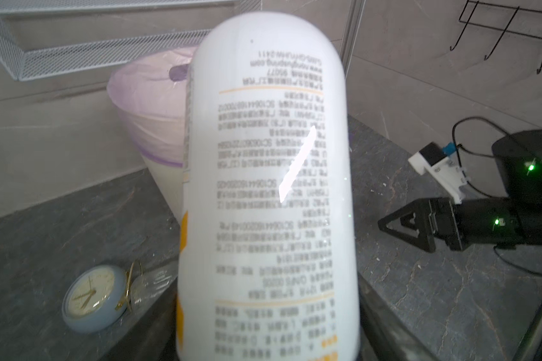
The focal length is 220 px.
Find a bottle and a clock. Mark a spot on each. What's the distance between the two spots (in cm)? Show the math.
Bottle: at (267, 303), depth ~ 5.5 cm
Clock: at (94, 307), depth ~ 32.5 cm
Offset across the image ~ 31.8 cm
Depth offset = 32.5 - 5.5 = 27.0 cm
Total distance = sqrt(offset across the image**2 + depth offset**2) = sqrt(31.8**2 + 27.0**2) = 41.7 cm
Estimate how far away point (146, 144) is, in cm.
26.5
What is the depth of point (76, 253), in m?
0.43
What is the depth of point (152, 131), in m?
0.24
